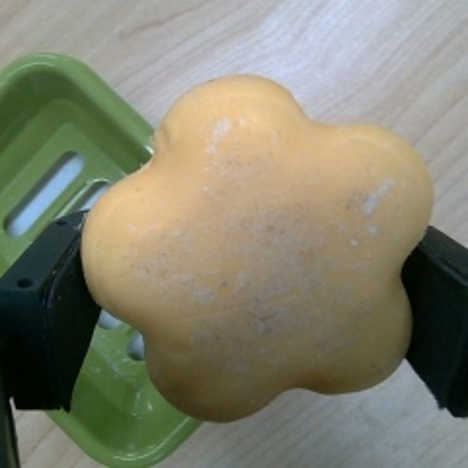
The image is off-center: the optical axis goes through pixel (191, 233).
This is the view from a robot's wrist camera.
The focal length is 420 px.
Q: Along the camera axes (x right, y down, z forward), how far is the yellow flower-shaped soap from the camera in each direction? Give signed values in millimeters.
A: 9, 2, 70
